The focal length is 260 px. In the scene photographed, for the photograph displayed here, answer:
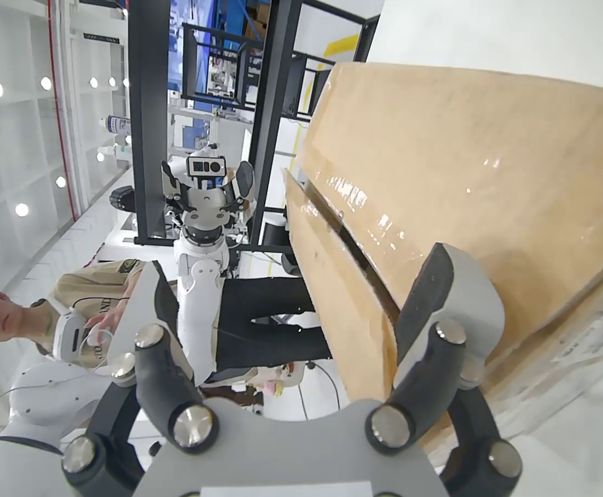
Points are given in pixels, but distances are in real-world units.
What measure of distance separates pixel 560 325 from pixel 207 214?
1.371 ft

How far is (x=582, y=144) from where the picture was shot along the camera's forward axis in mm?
78

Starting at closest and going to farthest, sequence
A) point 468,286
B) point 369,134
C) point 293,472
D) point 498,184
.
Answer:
1. point 293,472
2. point 468,286
3. point 498,184
4. point 369,134

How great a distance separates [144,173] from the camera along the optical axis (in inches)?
26.43

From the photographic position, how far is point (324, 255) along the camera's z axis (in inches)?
9.18

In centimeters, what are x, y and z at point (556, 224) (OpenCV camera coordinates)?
(8.4, -0.7, 8.2)

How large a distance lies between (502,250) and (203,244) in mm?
462

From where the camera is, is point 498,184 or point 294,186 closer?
point 498,184

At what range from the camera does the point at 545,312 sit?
79 mm

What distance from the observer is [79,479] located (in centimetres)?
5.4

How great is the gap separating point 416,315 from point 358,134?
0.546 ft

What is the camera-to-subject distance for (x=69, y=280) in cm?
94.8

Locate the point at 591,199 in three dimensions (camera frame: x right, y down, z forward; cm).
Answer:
(9.1, -1.5, 7.5)

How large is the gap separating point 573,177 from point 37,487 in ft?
1.83

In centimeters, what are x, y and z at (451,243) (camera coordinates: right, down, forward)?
(6.4, -0.1, 11.1)

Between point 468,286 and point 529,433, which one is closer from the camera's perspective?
point 468,286

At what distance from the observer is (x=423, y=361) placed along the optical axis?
0.07m

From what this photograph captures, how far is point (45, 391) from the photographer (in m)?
0.41

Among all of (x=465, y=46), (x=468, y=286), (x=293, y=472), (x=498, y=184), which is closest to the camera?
(x=293, y=472)

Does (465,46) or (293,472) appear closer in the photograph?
(293,472)

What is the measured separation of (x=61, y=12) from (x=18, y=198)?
2.63 m

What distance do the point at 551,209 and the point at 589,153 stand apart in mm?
21

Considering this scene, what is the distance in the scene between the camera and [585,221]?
2.99 inches
